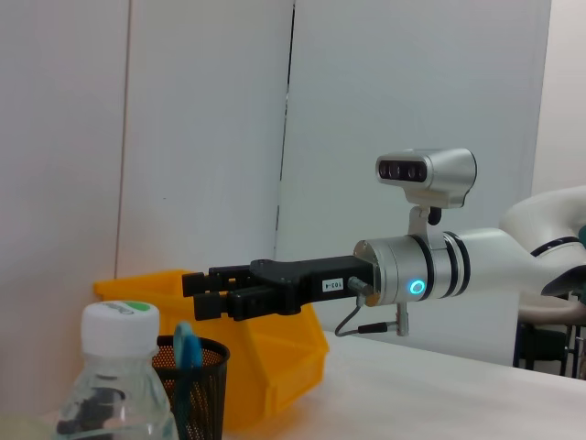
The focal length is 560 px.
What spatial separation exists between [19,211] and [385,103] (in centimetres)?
59.9

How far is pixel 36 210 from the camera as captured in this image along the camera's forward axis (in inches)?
20.28

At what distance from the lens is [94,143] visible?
1.880 feet

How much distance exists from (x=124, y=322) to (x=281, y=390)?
0.318m

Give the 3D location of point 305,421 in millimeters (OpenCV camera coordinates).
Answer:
(20, 203, 573)

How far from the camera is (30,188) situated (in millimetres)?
507

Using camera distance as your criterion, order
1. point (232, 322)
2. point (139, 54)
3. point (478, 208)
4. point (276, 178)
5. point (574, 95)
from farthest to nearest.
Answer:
1. point (574, 95)
2. point (276, 178)
3. point (478, 208)
4. point (139, 54)
5. point (232, 322)

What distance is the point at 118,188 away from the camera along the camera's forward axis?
24.08 inches

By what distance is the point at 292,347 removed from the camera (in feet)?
2.051

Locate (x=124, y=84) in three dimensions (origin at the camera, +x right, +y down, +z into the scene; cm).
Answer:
(-17.4, -14.9, 60.6)

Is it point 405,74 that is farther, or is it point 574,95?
point 574,95

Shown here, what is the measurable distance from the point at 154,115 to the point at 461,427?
484 millimetres

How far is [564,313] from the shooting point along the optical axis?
133.4cm

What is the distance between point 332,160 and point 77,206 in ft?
1.606

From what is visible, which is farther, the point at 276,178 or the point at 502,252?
the point at 276,178

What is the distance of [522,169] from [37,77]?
66.1cm

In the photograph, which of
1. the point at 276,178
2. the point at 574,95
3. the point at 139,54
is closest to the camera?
the point at 139,54

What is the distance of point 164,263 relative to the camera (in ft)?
2.306

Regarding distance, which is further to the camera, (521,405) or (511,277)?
(521,405)

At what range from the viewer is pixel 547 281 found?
553mm

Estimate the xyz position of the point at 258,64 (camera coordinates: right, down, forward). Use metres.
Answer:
(-0.043, -0.247, 0.874)

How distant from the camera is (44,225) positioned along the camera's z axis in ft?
1.720

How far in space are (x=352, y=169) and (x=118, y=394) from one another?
2.437 feet
